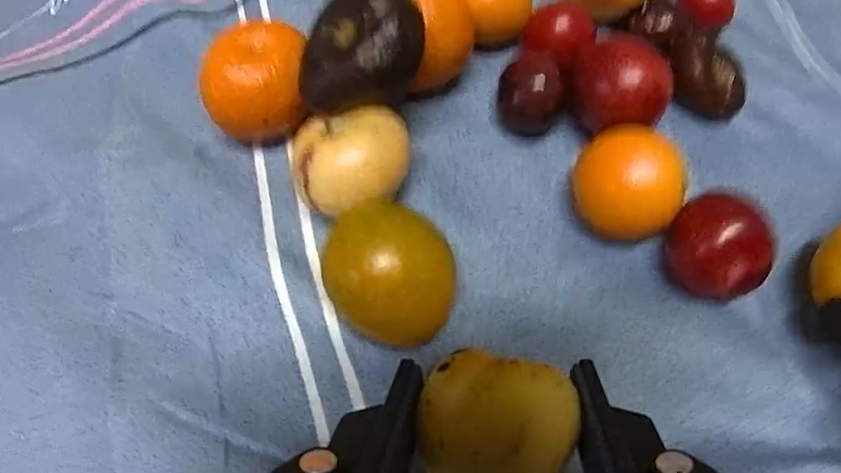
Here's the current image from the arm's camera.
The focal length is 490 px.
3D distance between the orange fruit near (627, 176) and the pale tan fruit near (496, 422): 8.7 cm
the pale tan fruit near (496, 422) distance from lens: 9.5 cm
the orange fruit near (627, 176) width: 3.8 cm
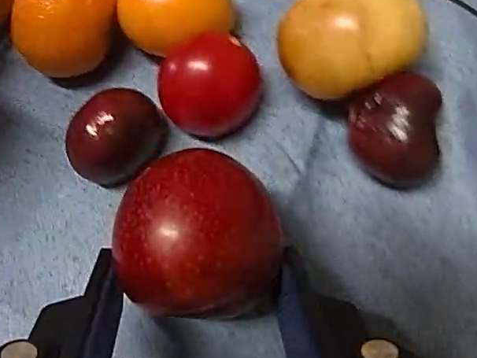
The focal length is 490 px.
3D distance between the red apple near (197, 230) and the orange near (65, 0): 9.4 cm
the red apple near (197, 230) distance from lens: 10.0 cm
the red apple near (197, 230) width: 3.9 cm
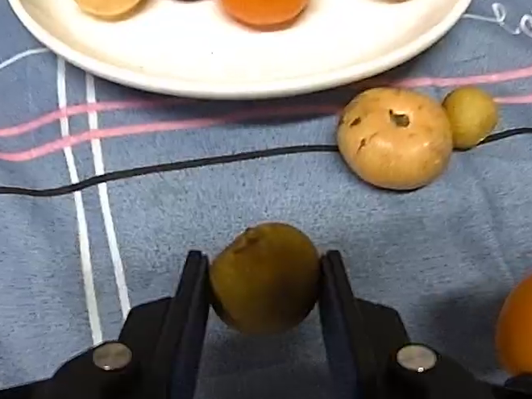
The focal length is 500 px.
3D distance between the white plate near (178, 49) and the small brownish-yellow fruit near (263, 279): 14.0 cm
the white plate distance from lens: 22.1 cm
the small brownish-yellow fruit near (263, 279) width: 2.5 cm
